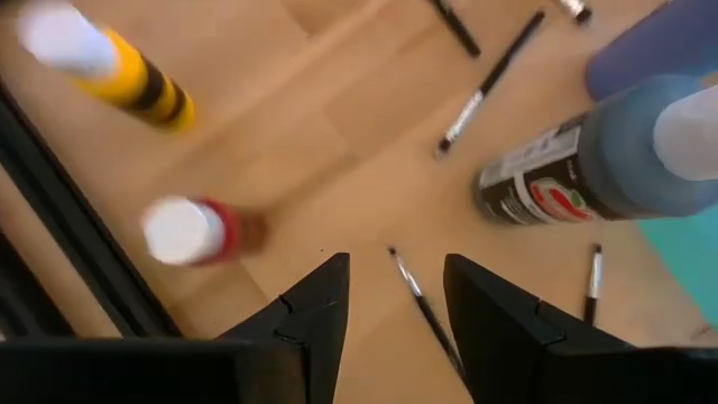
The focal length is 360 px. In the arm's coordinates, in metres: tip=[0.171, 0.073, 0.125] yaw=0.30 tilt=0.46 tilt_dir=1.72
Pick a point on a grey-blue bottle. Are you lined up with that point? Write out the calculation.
Grey-blue bottle: at (622, 164)
Where the gripper would land: (363, 255)
Error right in the picture ≈ 0.076 m
Error up in the picture ≈ 0.033 m
Picture right, in the arm's axes = (cos(yaw), sin(yaw)) = (cos(0.30), sin(0.30)) = (0.955, 0.296)
Picture up, in the arm's axes = (-sin(yaw), cos(yaw)) = (-0.296, 0.955)
Move = error right × picture right + error up × picture up = 0.076 × (0.955, 0.296) + 0.033 × (-0.296, 0.955) = (0.063, 0.054) m
Goal = tip + move = (0.171, 0.073) + (0.063, 0.054) = (0.234, 0.127) m
Distance to move = √(0.063² + 0.054²) = 0.083 m
Lined up (within 0.02 m)? 0.083 ≥ 0.02, so no
